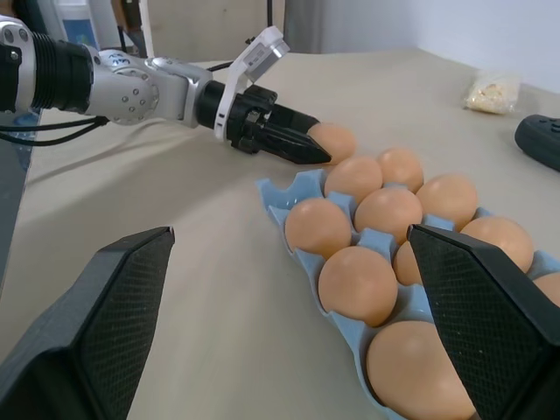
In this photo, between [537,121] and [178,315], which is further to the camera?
[537,121]

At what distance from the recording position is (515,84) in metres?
0.53

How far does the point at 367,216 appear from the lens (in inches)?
8.97

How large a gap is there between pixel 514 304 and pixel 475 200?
206 mm

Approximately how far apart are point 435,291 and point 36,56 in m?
0.30

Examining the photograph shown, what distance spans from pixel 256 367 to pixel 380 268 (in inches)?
3.21

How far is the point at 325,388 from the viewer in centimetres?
16.9

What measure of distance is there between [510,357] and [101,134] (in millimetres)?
416

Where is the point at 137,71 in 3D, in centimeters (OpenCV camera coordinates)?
(-12.2, -12.1, 30.5)

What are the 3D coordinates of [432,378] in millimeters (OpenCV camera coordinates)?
(64, 69, 140)

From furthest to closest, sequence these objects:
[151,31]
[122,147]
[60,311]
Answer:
[151,31] → [122,147] → [60,311]

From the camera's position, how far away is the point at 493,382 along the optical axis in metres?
0.07

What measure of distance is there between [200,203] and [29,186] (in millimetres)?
154

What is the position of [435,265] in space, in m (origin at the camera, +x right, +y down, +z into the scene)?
(0.041, 0.015, 0.089)

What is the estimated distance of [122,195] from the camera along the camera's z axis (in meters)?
0.29

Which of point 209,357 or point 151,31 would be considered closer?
point 209,357

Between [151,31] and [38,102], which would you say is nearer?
[38,102]

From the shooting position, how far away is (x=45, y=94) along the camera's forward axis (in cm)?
26.6

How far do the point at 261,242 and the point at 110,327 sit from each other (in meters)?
0.19

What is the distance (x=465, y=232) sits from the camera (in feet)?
0.71

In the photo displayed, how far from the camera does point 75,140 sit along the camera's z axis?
1.215ft

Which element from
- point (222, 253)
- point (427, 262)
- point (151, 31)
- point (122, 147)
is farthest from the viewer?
point (151, 31)

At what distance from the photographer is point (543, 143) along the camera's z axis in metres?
0.37
